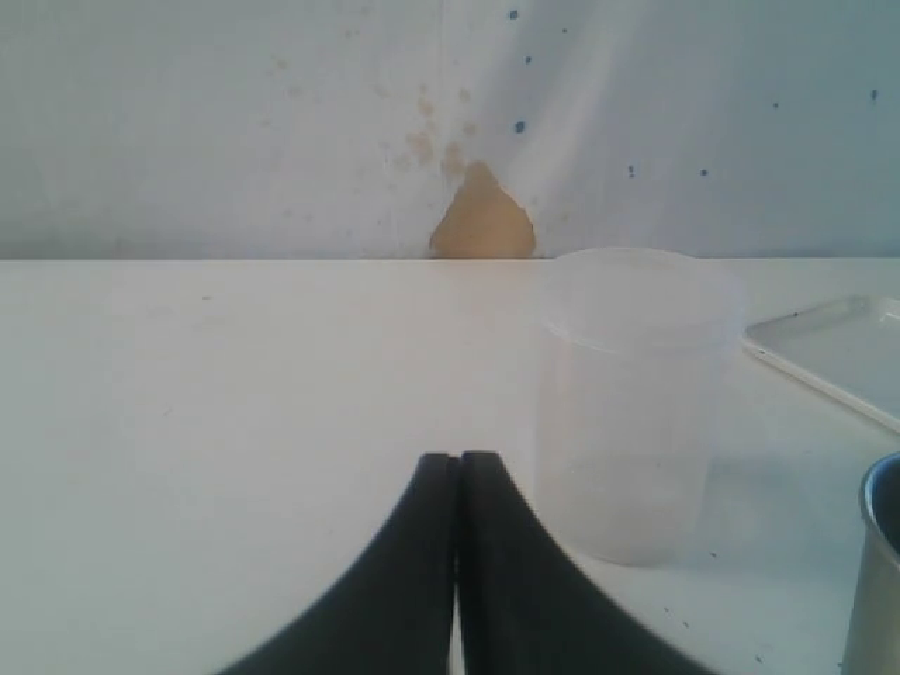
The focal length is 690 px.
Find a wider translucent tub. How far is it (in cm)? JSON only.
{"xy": [632, 409], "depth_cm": 27.9}
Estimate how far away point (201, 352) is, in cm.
48.6
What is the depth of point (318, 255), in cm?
63.5
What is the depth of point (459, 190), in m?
0.609
